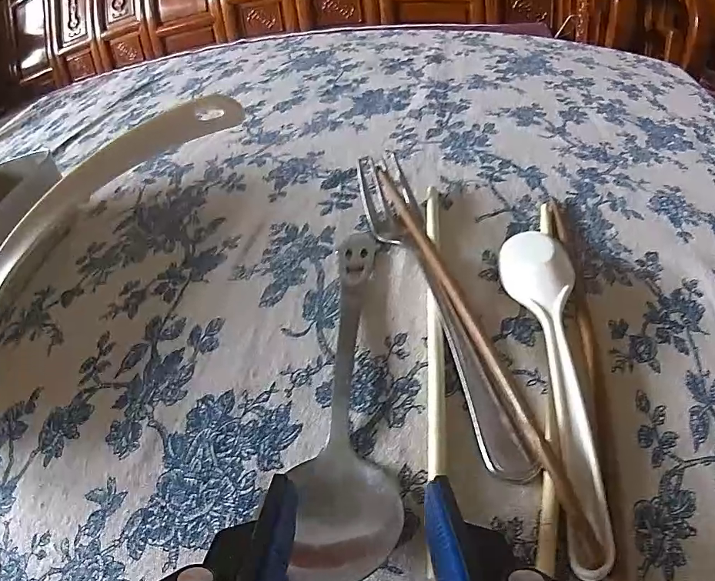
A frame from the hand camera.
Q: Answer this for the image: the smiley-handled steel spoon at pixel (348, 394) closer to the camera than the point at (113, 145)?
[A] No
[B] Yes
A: A
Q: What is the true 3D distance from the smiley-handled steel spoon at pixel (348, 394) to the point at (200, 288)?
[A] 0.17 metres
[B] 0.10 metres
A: B
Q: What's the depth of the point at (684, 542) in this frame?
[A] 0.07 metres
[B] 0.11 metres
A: B
